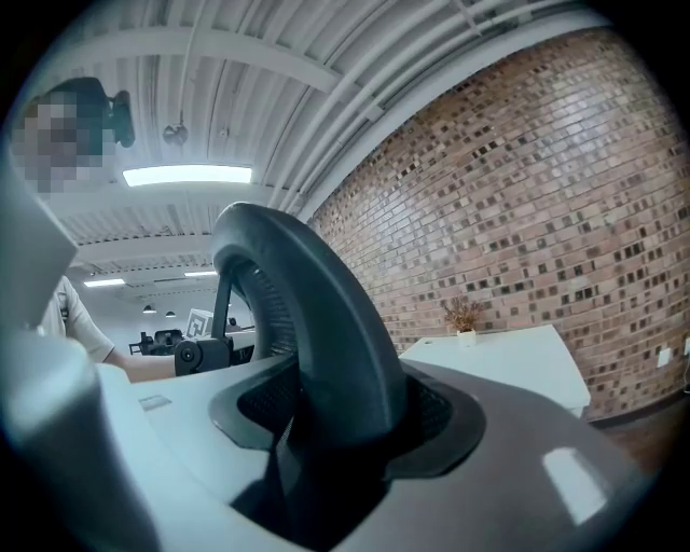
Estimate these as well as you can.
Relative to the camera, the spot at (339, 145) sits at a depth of 1.286 meters.
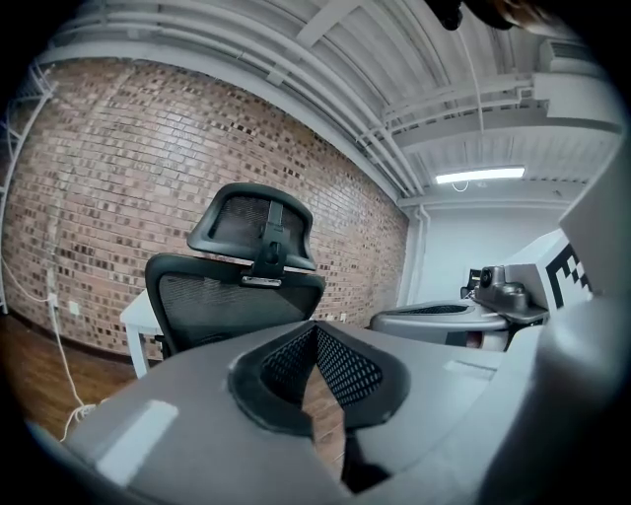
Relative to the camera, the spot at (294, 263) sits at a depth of 0.390 meters.
